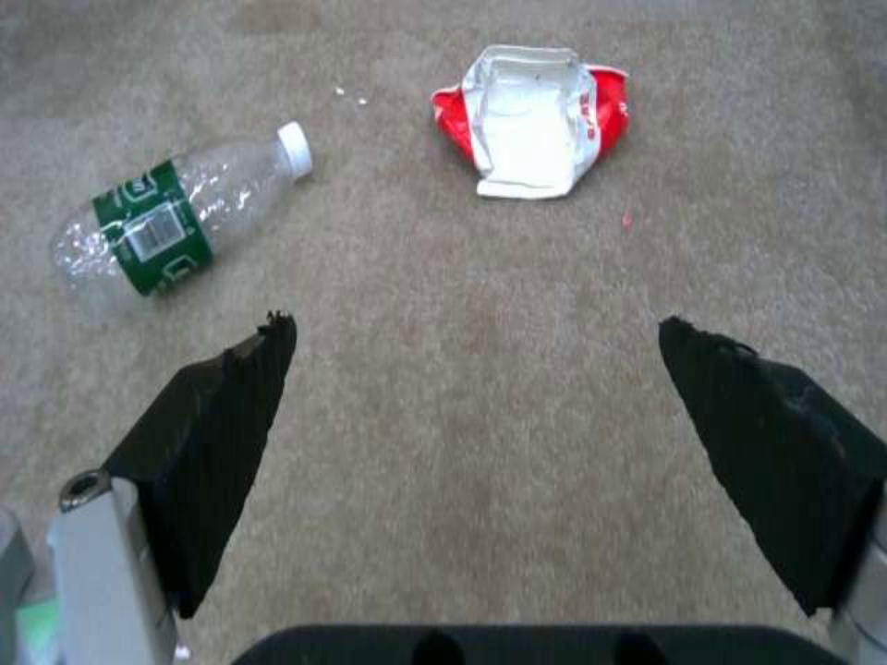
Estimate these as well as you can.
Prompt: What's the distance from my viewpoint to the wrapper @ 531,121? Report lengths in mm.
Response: I'd say 347 mm.

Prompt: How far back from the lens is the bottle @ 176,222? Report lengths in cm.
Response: Depth: 32.0 cm.

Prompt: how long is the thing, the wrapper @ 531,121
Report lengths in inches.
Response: That's around 5.9 in.

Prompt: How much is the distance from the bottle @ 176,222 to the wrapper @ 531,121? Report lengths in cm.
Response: Estimated: 26.6 cm.

